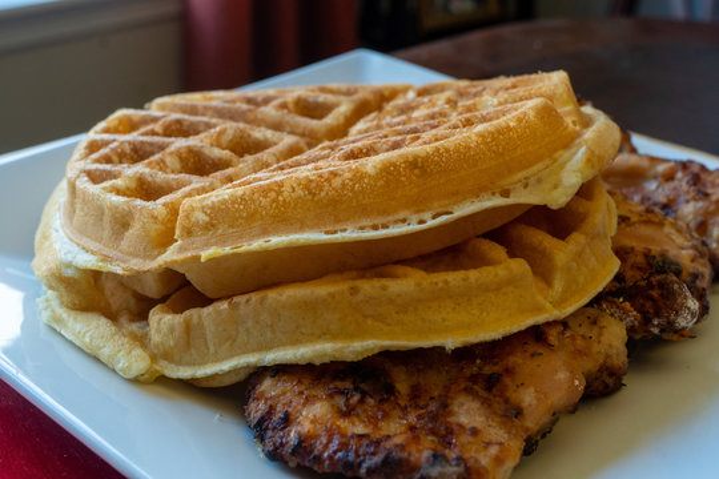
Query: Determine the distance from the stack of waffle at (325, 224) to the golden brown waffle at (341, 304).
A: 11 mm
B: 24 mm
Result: B
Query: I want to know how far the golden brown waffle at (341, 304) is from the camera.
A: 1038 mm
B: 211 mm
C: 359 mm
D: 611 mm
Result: C
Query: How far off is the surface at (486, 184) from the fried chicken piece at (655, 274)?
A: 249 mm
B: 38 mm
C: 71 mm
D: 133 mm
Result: C
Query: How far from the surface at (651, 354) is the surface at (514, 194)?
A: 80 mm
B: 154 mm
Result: A
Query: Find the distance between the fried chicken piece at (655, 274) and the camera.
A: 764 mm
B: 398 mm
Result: B
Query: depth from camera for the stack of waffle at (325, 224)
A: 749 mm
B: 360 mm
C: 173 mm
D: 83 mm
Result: B
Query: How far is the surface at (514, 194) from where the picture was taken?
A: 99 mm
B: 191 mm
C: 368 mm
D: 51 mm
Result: C
